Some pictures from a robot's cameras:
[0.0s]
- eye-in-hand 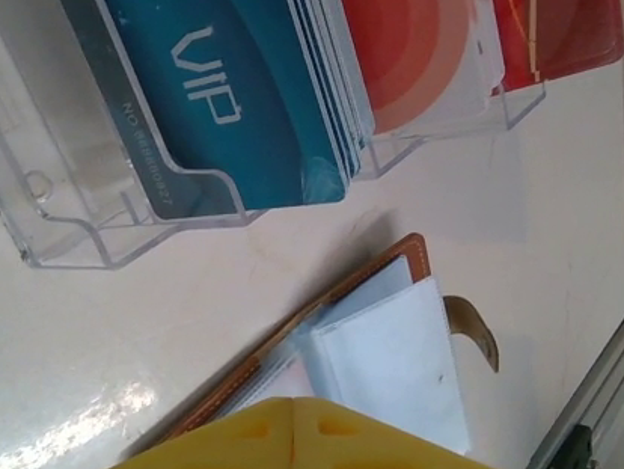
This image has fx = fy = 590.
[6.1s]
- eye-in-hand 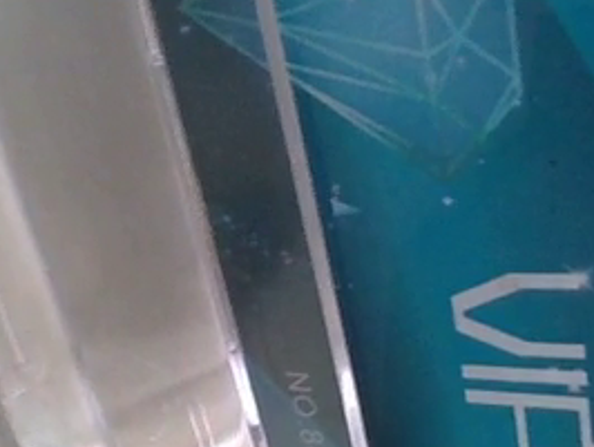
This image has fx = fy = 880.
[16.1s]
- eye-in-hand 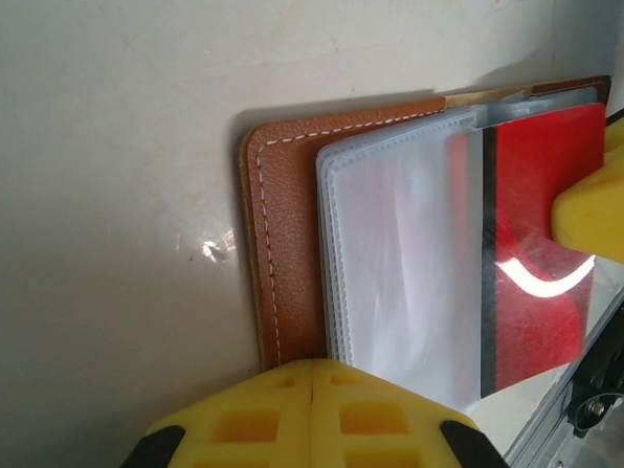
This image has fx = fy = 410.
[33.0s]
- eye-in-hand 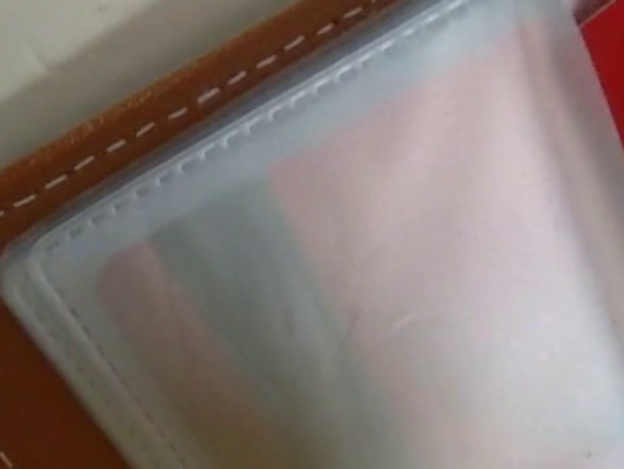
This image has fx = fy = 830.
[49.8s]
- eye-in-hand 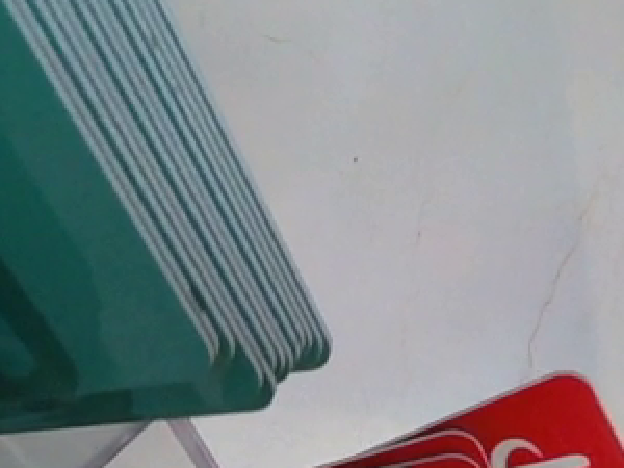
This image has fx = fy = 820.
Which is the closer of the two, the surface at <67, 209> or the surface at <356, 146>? surface at <67, 209>
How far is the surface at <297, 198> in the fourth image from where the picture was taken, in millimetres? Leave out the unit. 77
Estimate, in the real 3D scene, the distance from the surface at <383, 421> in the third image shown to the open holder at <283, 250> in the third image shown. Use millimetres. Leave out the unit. 35
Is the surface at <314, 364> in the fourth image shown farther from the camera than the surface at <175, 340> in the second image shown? no
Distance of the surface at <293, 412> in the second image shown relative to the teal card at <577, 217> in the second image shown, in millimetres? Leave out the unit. 37
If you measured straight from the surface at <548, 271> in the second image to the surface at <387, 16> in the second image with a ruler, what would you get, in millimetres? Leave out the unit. 25
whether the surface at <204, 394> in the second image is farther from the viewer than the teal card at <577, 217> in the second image yes
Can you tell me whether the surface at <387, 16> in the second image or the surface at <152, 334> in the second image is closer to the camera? surface at <387, 16> in the second image
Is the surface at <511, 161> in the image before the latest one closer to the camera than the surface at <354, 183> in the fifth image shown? yes
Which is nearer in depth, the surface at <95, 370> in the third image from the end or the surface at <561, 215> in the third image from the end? surface at <95, 370> in the third image from the end
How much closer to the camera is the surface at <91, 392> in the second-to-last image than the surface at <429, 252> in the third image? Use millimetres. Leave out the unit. 23
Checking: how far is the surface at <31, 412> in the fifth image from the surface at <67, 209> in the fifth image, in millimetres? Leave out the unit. 22
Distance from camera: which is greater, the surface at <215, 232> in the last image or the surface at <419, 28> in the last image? surface at <419, 28> in the last image
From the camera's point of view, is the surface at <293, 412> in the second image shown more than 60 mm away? yes
